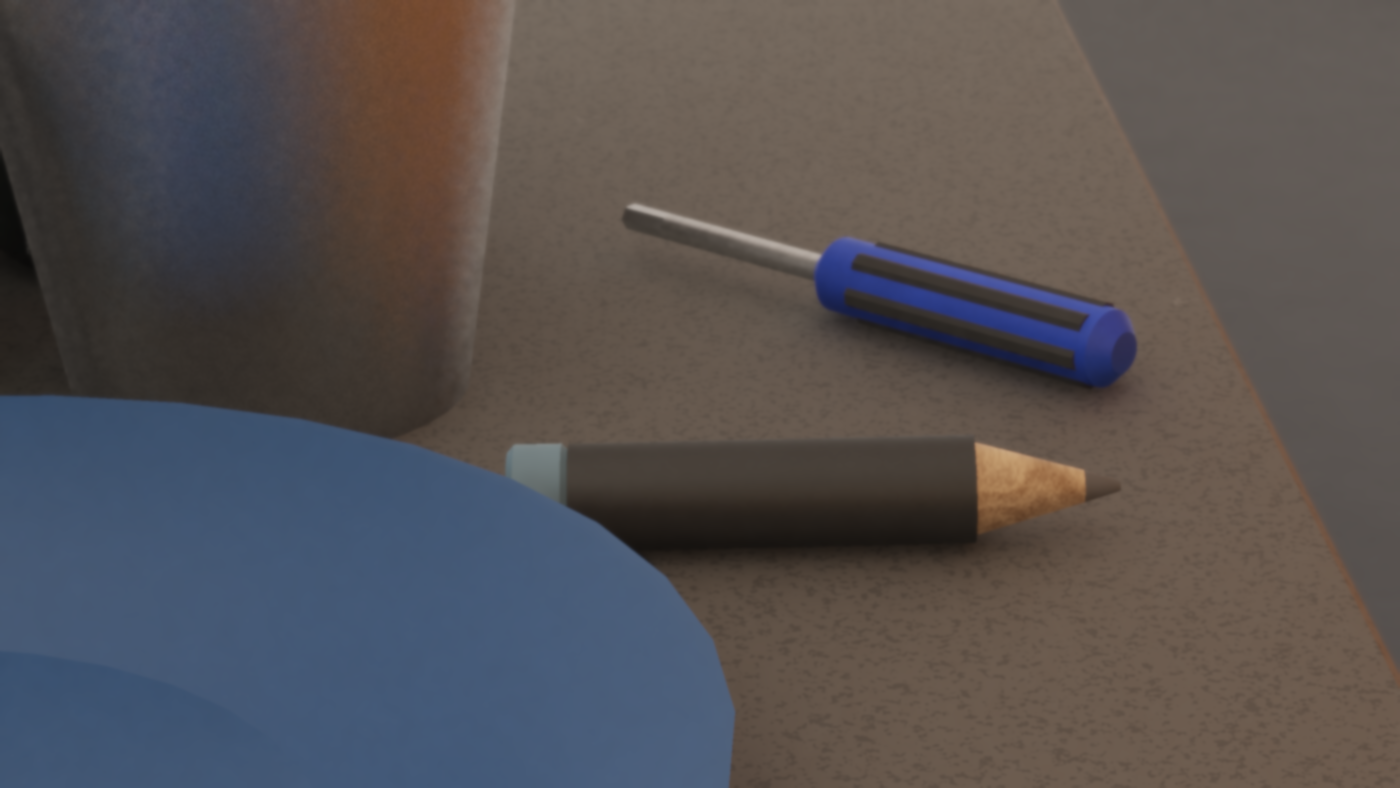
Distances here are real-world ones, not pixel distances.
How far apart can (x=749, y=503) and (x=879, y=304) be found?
0.302ft

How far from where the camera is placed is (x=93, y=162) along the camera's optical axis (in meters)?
0.513

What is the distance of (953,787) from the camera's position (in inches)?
16.84

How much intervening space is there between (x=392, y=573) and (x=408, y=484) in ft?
0.060

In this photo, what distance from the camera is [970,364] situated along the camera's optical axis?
0.565 meters

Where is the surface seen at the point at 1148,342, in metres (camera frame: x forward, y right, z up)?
(0.572, 0.075, 0.009)

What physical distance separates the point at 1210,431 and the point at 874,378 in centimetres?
5.7

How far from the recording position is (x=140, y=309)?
52.3 centimetres

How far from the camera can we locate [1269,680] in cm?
45.3

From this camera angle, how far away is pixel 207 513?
478 millimetres

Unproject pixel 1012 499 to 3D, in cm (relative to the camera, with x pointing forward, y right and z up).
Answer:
(49.1, 4.5, -1.5)

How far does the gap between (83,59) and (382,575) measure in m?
0.098

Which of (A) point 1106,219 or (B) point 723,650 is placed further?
(A) point 1106,219

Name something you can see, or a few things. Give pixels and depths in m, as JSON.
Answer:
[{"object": "screwdriver", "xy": [935, 300], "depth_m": 0.565}]

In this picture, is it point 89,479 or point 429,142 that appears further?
point 429,142

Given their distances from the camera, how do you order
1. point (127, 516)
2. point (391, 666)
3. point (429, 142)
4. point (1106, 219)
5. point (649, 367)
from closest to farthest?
point (391, 666)
point (127, 516)
point (429, 142)
point (649, 367)
point (1106, 219)

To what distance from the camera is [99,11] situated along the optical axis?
0.498m

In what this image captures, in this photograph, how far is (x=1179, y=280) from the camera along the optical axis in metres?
0.600
